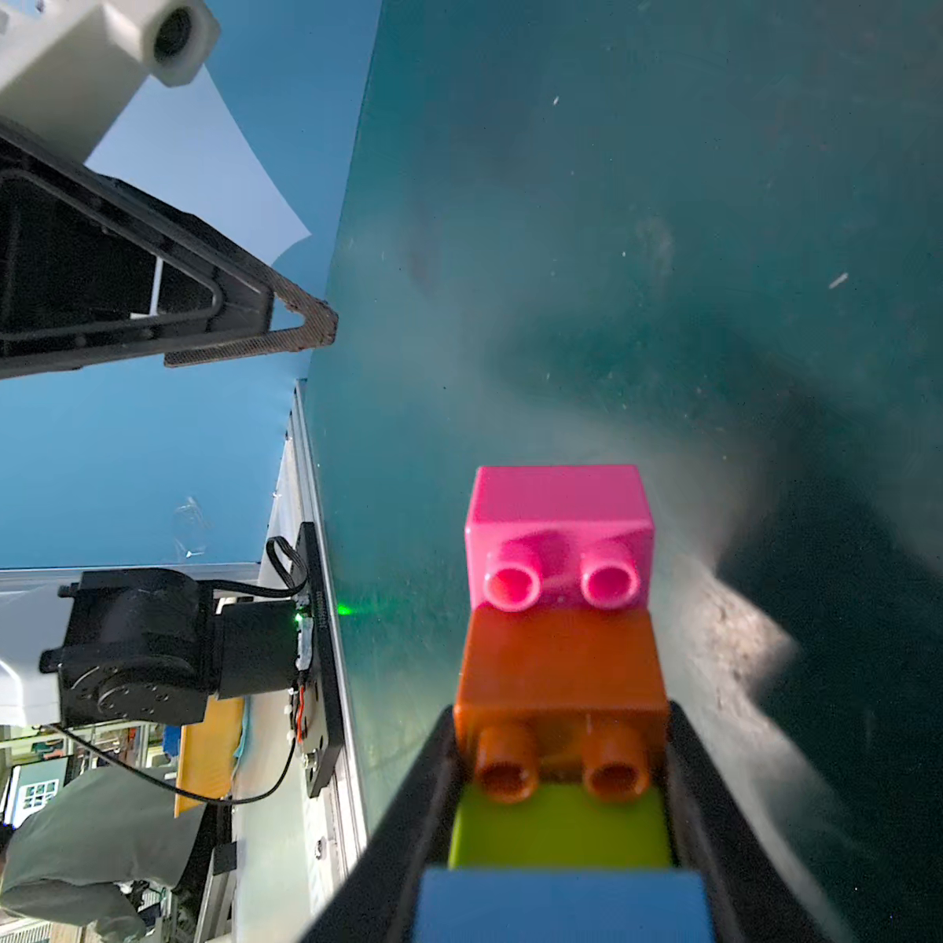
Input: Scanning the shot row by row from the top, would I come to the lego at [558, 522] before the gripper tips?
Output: Yes.
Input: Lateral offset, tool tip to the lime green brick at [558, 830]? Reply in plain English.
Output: From here, 0.3 cm left.
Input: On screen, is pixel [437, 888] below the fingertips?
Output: Yes.
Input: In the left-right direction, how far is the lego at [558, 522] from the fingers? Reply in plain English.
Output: Best guess: 0.3 cm left.
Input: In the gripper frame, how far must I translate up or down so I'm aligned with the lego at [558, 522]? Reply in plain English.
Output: Move 3.9 cm up.
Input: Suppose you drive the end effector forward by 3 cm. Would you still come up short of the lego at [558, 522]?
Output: no
